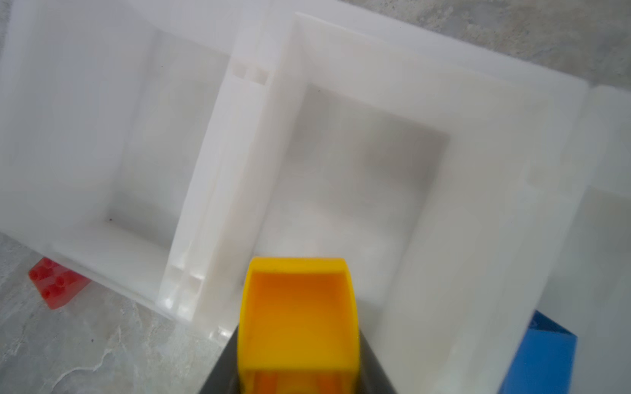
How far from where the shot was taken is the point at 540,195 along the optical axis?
0.325ft

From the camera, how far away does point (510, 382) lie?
14.9cm

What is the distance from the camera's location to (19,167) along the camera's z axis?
12.6cm

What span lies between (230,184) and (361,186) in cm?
9.9

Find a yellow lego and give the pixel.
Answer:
(297, 315)

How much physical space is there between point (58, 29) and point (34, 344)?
248mm

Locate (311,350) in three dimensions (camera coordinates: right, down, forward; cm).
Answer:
(-0.1, 3.8, 6.9)

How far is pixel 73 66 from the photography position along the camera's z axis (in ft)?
0.437

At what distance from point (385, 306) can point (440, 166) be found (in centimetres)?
9.6

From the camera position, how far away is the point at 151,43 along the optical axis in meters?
0.180

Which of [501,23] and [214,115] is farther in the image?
[501,23]

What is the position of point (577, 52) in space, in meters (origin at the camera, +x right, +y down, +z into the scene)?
(0.161, -0.084, 0.167)

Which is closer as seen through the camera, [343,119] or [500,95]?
[500,95]

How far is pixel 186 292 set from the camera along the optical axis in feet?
0.367

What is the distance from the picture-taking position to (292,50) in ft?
0.356

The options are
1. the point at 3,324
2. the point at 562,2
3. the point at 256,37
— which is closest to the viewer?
the point at 256,37

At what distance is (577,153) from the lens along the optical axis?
0.097 m

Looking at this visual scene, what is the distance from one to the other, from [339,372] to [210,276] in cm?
6.9
